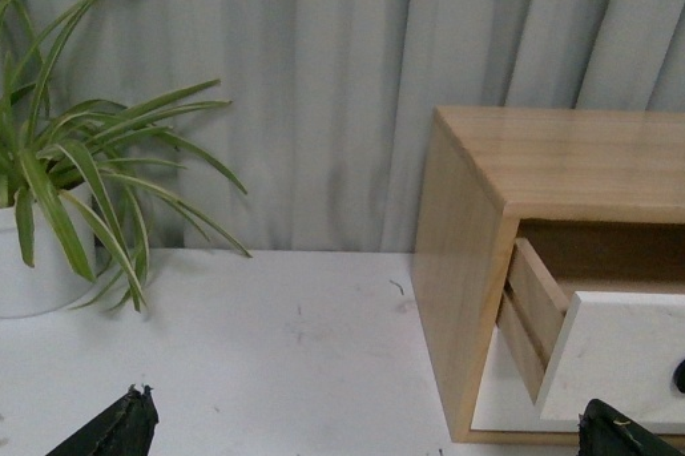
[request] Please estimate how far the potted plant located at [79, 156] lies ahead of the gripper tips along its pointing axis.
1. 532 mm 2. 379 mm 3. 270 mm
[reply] 2.
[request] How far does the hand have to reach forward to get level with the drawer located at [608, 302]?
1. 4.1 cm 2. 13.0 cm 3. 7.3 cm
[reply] 2.
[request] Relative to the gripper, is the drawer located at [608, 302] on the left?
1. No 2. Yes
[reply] 1.
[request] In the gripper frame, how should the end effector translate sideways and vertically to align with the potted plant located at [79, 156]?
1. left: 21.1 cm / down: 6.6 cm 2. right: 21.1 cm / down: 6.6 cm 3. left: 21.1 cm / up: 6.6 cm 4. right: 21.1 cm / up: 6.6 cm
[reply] 1.
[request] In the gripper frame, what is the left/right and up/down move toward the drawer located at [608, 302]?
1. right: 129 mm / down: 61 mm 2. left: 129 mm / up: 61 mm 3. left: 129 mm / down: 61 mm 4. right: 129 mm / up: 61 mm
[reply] 1.
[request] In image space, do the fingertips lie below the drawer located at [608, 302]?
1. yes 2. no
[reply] 1.
